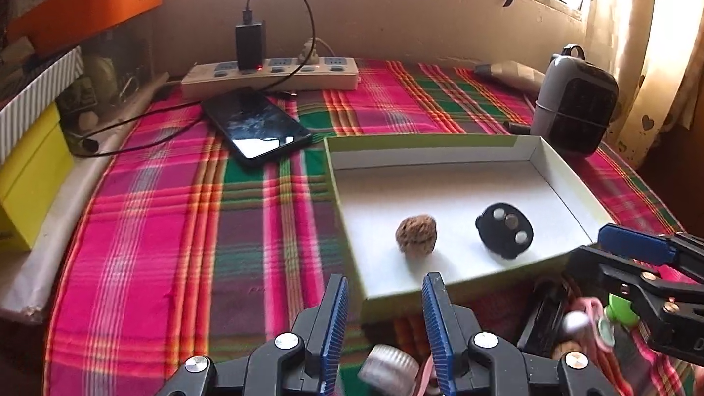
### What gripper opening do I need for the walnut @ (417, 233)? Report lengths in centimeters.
2.8 centimeters

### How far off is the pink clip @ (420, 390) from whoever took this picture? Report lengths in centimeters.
13.3 centimeters

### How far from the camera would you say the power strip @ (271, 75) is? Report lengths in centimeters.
35.9 centimeters

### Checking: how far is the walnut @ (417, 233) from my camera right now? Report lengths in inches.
7.6 inches

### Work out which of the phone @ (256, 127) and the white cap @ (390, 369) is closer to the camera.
the white cap

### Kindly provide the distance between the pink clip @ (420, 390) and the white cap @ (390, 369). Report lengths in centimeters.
2.1 centimeters

